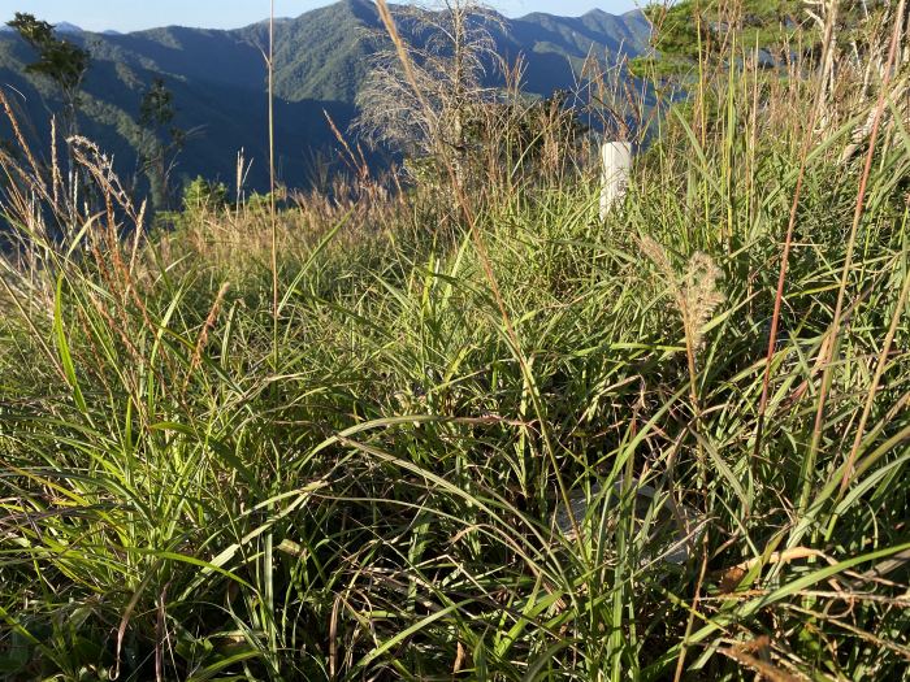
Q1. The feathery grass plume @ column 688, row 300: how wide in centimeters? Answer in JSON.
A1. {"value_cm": 7}

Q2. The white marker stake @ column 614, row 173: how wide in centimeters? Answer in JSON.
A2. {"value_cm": 9}

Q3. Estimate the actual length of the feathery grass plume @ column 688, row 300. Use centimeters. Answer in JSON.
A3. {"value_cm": 27}

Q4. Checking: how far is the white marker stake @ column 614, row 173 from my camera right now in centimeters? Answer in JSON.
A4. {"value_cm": 316}

